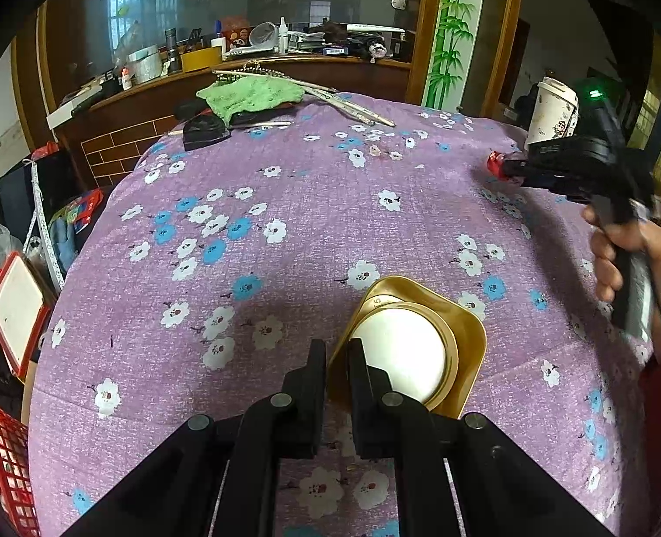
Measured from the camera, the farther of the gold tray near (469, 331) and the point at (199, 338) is the point at (199, 338).
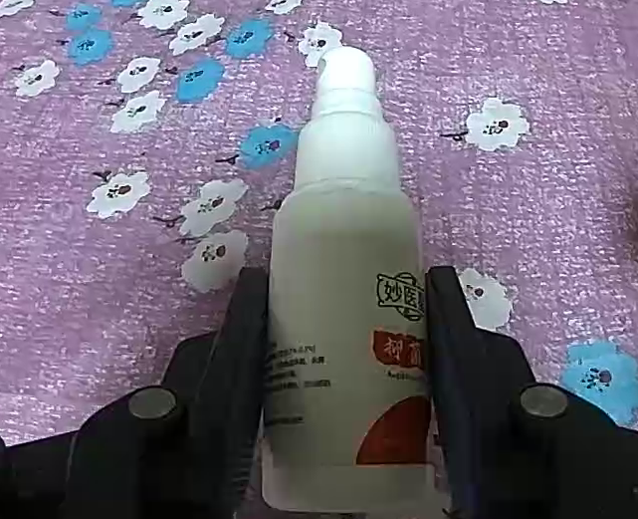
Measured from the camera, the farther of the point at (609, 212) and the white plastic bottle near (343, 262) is the point at (609, 212).
